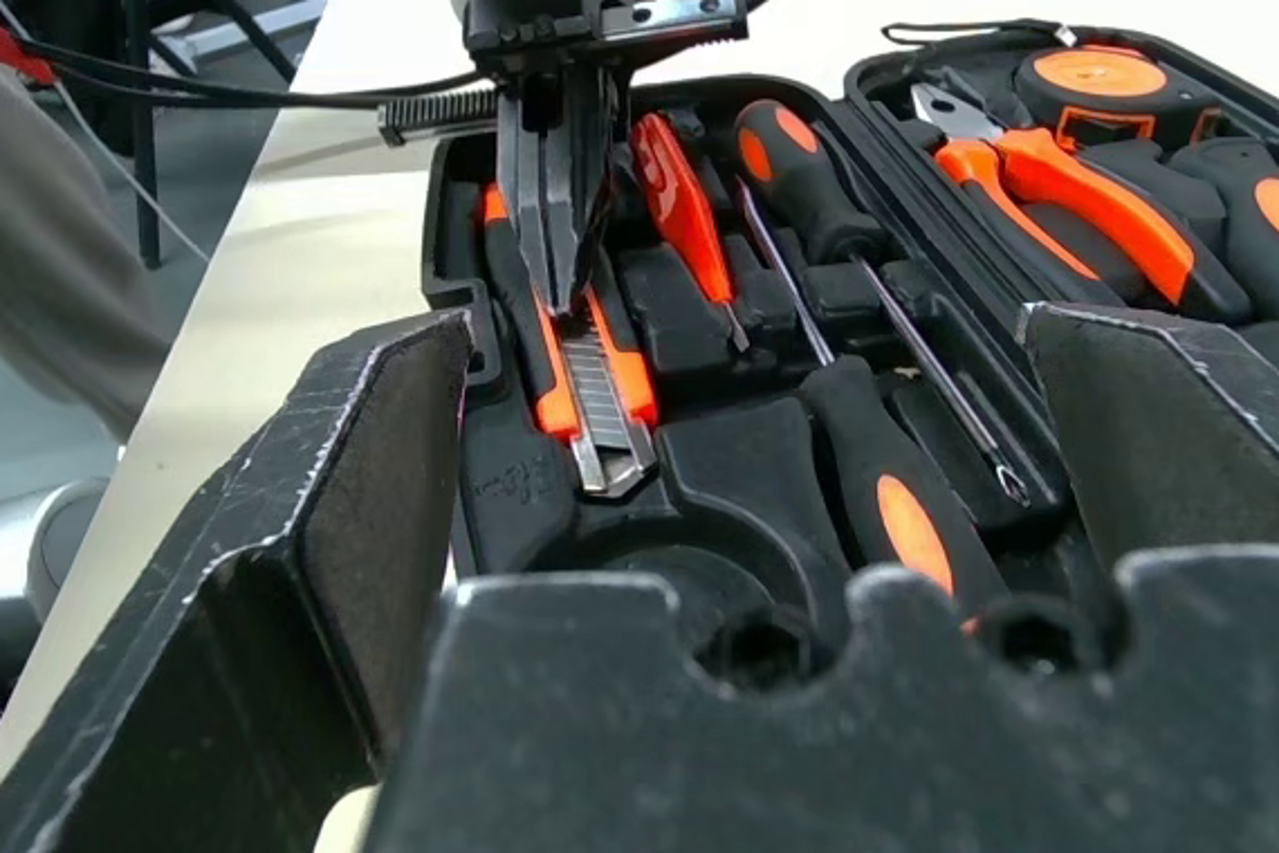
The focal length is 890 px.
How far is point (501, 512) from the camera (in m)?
0.20
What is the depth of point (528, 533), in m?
0.19
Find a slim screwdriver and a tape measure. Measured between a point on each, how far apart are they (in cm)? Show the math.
Slim screwdriver: pixel (781, 153), depth: about 28.8 cm
Tape measure: pixel (1096, 93), depth: about 30.7 cm
Difference across the image: about 11.5 cm
Depth difference = 30.7 - 28.8 = 1.9 cm
Total distance = sqrt(difference across the image^2 + depth difference^2) = sqrt(11.5^2 + 1.9^2) = 11.7 cm
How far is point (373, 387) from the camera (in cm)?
7.2
